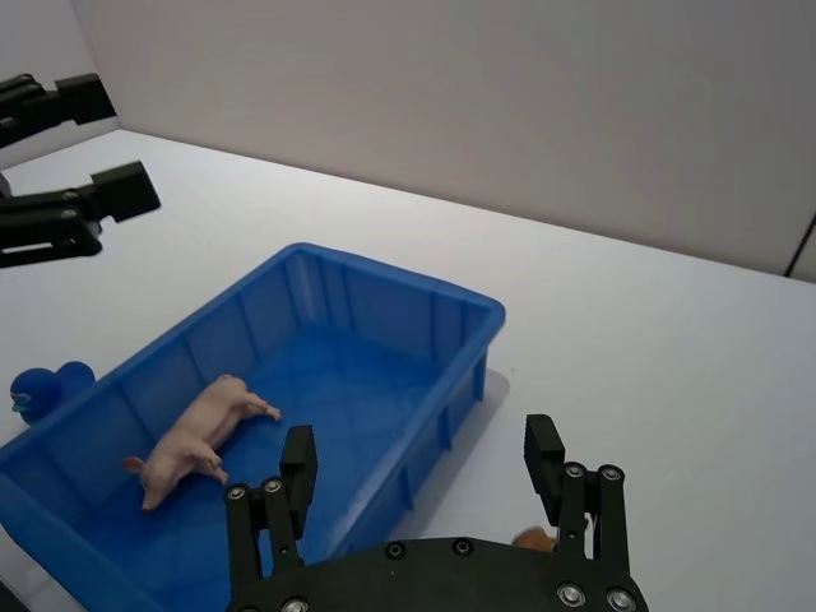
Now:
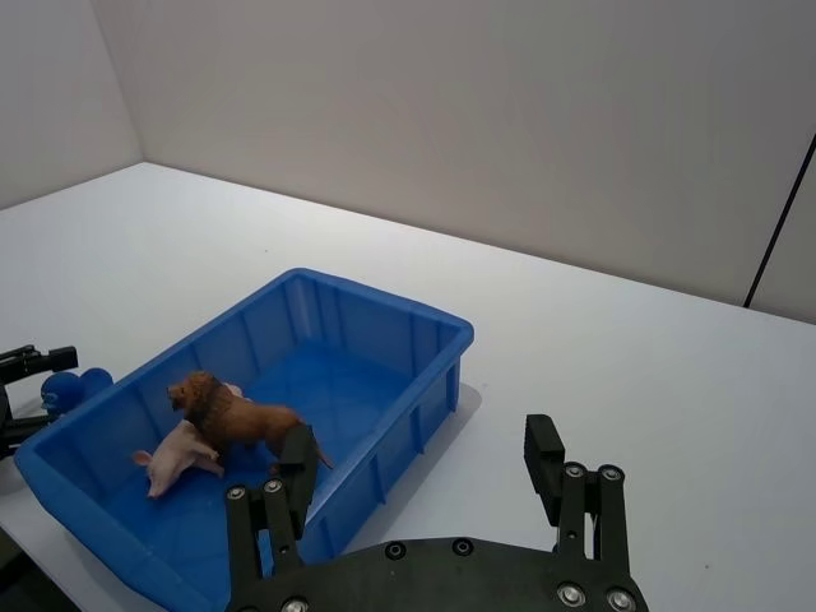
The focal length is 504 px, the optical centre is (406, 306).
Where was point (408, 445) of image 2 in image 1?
[434, 442]
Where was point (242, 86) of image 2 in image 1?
[228, 42]
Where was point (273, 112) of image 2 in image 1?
[263, 71]
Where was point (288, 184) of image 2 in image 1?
[282, 151]
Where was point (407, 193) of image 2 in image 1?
[413, 158]
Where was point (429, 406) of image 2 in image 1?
[455, 398]
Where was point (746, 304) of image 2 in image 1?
[788, 273]
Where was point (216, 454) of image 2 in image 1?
[218, 459]
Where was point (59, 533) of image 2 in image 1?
hidden
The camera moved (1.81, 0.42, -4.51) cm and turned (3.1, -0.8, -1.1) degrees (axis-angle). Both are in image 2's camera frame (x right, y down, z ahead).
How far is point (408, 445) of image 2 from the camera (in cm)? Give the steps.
In image 1: (434, 442)
Lens distortion: small
Without the rotation = (434, 442) rotated by (-3.1, 0.8, 1.1) degrees = (439, 472)
Shift in x = 439 - 408 = 31 px
Pixels from centre = 439 - 406 = 33 px
Depth = (focal length * move right - pixels from centre * move ahead) / shift = (504 * 1.81 - 33 * (-4.51)) / 31 = (912.24 - (-148.83)) / 31 = 1061.07 / 31 = 34.2 cm
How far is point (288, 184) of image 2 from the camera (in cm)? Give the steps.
In image 1: (282, 151)
Lens distortion: small
Without the rotation = (282, 151) rotated by (-3.1, 0.8, 1.1) degrees = (294, 179)
Shift in x = 294 - 288 = 6 px, too small to triangulate
Depth by eye ~ 72.6 cm
